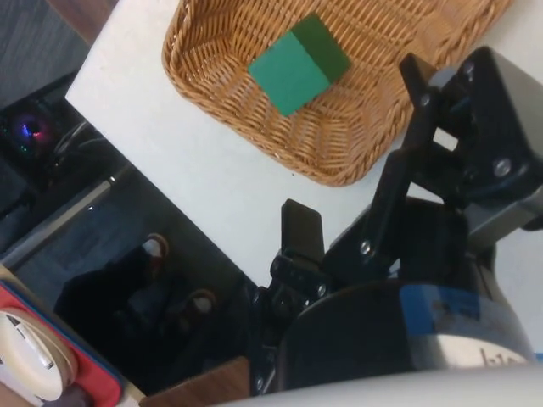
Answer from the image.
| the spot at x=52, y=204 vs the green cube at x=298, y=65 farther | the spot at x=52, y=204 |
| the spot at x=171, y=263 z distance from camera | 2.02 meters |
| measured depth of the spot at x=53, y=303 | 2.59 meters |
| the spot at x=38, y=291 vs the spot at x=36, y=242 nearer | the spot at x=36, y=242 |
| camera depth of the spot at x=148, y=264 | 1.96 meters |
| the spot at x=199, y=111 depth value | 0.53 meters |
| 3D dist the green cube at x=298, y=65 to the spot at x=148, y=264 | 1.69 meters |
